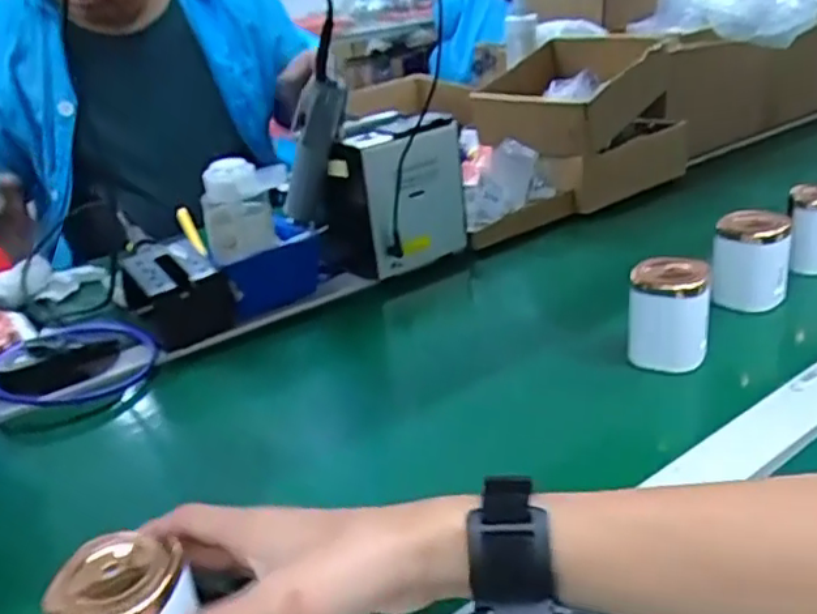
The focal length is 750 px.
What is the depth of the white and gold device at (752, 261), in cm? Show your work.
Edge pixels: (752, 209), (752, 313)
Actual span ~ 8.7 cm
Apparent span = 313 - 209 = 104 px
Depth = focal length * actual span / apparent span = 750 * 8.7 / 104 = 62.7 cm
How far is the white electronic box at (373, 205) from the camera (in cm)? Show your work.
Edge pixels: (381, 112), (381, 280)
Actual span ~ 17.9 cm
Apparent span = 280 - 112 = 168 px
Depth = focal length * actual span / apparent span = 750 * 17.9 / 168 = 79.9 cm
